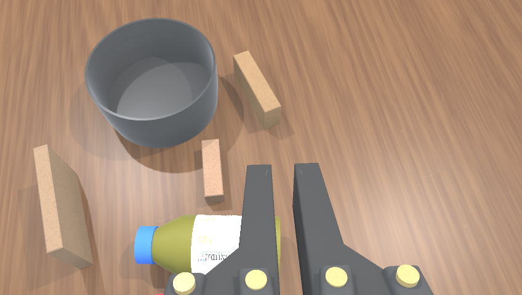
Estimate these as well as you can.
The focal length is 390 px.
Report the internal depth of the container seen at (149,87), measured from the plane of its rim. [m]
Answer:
Around 0.050 m.
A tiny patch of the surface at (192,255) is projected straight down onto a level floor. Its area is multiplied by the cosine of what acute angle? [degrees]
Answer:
Around 31°.
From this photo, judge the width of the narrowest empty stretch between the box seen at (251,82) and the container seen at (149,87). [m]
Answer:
Around 0.021 m.
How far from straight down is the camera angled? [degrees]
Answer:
Around 28°.
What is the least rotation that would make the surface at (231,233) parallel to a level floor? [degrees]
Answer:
Around 10°.
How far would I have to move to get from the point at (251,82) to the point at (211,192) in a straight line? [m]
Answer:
Around 0.116 m.
